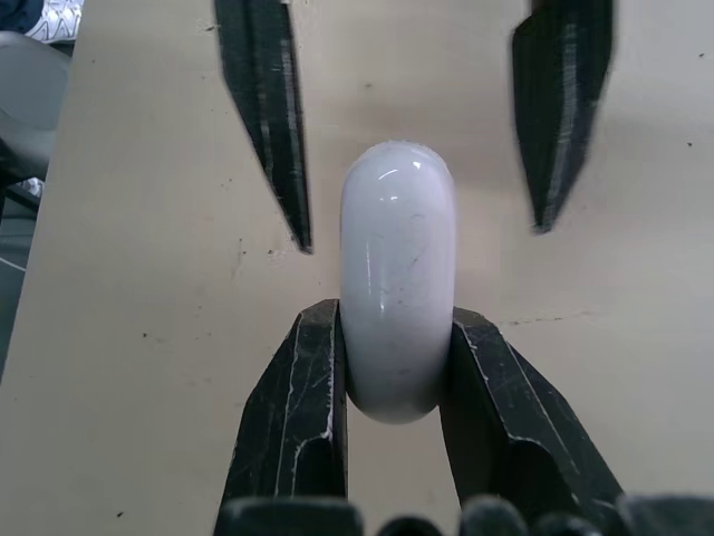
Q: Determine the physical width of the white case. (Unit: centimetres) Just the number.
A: 2.0
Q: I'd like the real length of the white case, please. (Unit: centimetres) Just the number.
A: 5.1
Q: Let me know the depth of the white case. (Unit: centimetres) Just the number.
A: 7.2
